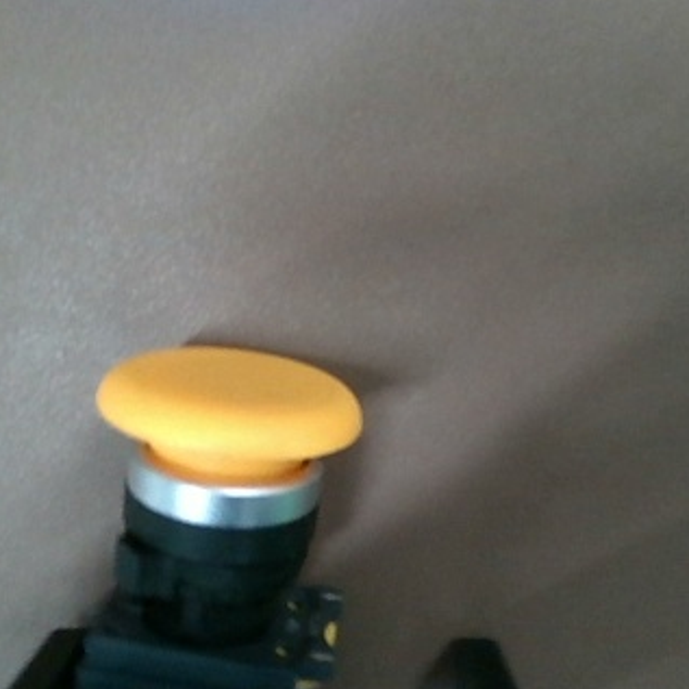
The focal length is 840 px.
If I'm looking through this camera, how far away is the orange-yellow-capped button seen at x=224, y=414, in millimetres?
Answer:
115 millimetres
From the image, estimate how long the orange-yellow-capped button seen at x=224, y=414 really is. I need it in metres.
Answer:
0.04 metres
